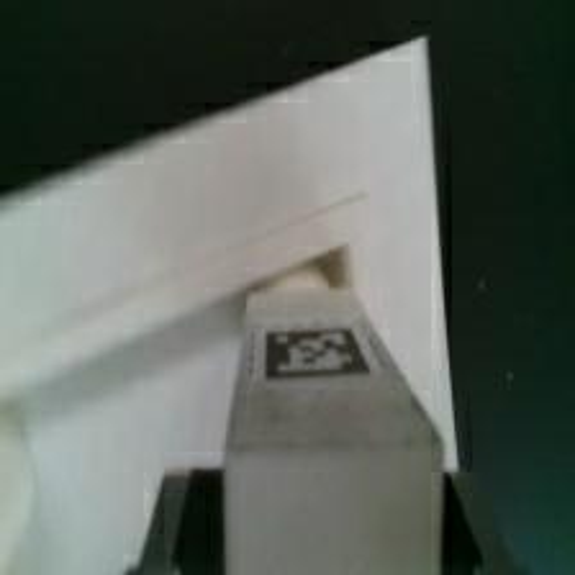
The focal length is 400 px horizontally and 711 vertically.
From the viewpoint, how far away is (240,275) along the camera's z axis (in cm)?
12.2

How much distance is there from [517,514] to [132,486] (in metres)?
0.16

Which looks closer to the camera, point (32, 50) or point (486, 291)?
point (32, 50)

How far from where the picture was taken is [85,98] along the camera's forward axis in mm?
137

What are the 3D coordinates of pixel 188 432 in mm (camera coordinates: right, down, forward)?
(-39, 32, 155)

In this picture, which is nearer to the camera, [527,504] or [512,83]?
[512,83]

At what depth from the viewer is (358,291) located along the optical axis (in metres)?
0.13

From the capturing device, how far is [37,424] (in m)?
0.15

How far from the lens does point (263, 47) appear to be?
140mm

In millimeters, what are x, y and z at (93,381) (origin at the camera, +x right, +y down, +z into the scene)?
(-72, 20, 149)

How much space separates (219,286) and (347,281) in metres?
0.04

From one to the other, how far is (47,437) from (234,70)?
102 mm

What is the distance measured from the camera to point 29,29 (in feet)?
0.44

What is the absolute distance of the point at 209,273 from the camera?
0.399 feet

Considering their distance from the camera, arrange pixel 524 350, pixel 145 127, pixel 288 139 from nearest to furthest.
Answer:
1. pixel 288 139
2. pixel 145 127
3. pixel 524 350

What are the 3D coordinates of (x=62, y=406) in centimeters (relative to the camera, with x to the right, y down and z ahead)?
(-8.4, 2.6, 14.9)

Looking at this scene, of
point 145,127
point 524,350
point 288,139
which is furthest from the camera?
point 524,350

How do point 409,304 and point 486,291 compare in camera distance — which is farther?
point 486,291

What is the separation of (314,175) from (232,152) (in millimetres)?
24

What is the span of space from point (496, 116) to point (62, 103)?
153mm

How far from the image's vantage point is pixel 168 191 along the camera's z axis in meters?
0.12

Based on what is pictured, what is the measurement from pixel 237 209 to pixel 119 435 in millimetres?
74

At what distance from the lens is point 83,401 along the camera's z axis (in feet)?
0.49
